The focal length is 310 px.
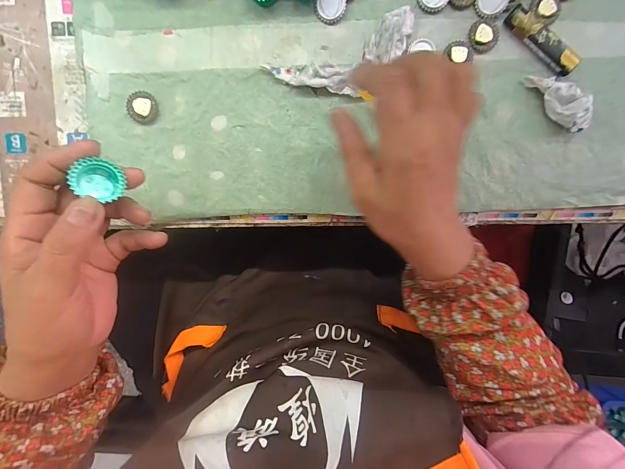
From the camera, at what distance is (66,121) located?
0.977 ft

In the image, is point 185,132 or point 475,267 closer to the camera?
point 475,267

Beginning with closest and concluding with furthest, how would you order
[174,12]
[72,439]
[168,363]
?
[72,439], [174,12], [168,363]

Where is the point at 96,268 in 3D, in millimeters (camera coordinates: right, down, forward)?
(-178, 27, 252)

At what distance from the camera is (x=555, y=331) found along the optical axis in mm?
518

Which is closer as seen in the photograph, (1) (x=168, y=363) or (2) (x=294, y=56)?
(2) (x=294, y=56)

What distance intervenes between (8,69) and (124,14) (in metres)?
0.124

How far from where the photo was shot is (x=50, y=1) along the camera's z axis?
28.7 centimetres

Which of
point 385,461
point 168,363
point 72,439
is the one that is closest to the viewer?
point 385,461

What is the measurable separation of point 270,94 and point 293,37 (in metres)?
0.057

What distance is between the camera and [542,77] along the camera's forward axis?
0.966 ft

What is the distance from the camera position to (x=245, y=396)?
0.912 ft

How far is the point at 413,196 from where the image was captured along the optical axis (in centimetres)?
20.1

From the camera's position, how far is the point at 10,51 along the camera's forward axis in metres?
0.290

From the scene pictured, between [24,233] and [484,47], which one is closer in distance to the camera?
[24,233]

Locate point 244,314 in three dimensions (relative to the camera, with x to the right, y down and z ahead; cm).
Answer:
(-8.3, 9.8, 37.4)

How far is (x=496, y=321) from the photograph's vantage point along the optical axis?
0.236 meters

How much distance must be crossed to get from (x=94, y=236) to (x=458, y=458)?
26.7 cm

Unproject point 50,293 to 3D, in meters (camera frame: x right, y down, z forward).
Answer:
(-0.160, 0.036, 0.187)

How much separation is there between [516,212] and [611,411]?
1317mm

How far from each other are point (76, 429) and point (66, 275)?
0.134m

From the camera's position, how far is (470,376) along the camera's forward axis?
10.67 inches

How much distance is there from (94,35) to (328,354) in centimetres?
37.7
